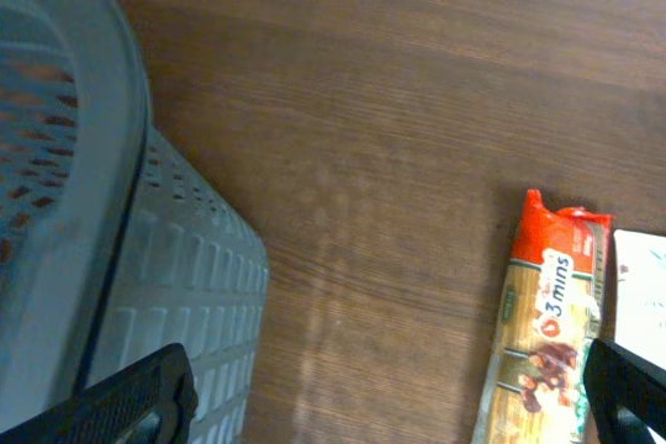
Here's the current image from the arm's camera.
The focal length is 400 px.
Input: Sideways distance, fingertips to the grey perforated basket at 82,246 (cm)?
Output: 6.7 cm to the left, approximately.
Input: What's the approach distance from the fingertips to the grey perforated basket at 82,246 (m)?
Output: I'd say 0.006 m.
